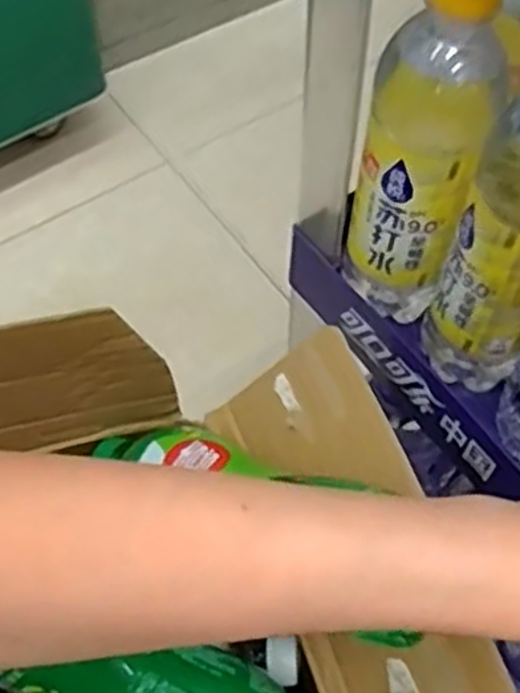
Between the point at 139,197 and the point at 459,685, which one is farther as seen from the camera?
the point at 139,197

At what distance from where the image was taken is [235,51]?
118.6 centimetres

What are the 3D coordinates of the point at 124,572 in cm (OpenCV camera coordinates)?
(-3.7, 6.1, 22.6)

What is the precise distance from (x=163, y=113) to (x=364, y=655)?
87.2 centimetres

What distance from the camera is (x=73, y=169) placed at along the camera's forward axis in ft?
3.623

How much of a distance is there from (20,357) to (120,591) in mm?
239

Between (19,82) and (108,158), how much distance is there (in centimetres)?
17.3

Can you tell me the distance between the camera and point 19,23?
3.020 feet

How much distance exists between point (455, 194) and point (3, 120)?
0.704 m

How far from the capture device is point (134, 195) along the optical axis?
3.594 feet

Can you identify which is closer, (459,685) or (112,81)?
(459,685)

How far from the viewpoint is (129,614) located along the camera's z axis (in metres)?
0.234

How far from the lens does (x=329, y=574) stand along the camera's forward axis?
0.779 feet

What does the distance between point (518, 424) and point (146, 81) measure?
2.838 ft

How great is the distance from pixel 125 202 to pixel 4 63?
21.5 centimetres

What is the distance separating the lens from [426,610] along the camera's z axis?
241 mm

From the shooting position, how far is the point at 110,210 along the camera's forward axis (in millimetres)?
1085

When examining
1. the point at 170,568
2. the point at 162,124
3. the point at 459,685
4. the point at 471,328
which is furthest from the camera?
the point at 162,124

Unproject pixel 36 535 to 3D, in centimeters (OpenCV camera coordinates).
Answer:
(-5.9, 5.1, 22.6)

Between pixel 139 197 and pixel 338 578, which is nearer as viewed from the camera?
pixel 338 578

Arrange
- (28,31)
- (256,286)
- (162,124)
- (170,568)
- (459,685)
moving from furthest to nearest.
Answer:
(162,124), (256,286), (28,31), (459,685), (170,568)

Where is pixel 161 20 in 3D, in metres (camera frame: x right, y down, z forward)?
(-0.128, -0.426, 1.180)

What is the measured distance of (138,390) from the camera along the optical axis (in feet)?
1.579
